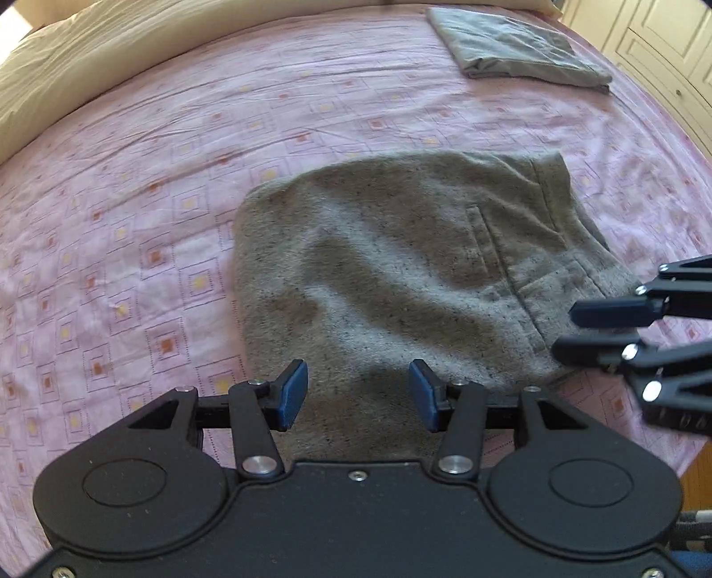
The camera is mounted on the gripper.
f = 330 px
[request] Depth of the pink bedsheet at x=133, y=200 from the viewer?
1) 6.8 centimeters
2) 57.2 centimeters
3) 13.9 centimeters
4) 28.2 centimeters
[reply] 4)
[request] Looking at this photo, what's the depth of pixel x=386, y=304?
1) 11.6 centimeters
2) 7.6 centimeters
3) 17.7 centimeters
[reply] 3)
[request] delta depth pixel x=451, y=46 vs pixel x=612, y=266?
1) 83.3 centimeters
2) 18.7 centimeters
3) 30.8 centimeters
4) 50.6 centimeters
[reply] 2)
